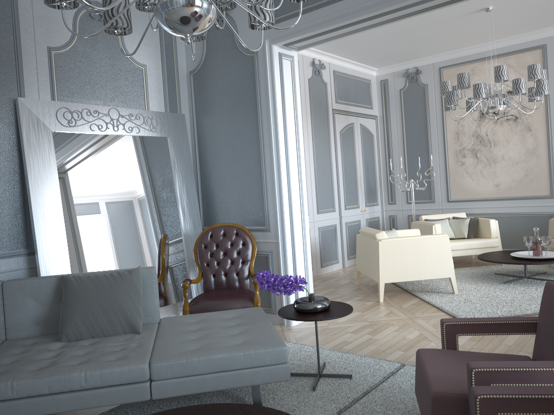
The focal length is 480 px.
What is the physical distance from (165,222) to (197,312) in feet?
2.92

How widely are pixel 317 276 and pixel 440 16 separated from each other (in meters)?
3.16

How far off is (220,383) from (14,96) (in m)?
2.39

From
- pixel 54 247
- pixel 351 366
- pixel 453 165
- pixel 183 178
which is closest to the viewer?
pixel 351 366

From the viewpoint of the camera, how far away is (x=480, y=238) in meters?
5.67

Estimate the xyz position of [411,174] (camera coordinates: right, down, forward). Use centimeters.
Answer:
(193, -35, 686)

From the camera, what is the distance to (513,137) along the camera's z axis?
236 inches

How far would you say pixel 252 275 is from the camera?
3683mm

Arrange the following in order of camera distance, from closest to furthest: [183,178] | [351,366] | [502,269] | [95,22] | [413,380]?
[413,380], [351,366], [95,22], [183,178], [502,269]

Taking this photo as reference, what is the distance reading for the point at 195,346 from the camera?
223cm

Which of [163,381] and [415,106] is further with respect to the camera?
[415,106]

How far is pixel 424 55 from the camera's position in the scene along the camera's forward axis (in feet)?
21.2

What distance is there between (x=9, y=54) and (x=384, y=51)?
14.4ft

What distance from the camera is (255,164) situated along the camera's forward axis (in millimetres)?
3871

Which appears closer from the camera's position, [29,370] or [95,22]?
[29,370]

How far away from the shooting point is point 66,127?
338 cm

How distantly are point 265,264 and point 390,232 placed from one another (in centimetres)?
166

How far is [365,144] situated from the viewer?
22.4 feet

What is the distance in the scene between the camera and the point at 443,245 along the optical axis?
4.37 m

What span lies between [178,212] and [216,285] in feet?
2.40

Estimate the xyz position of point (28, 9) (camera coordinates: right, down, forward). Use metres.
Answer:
(-1.70, -1.30, 3.28)

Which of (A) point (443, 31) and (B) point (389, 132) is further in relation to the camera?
(B) point (389, 132)

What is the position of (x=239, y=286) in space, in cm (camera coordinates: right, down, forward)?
(-29, 68, 372)
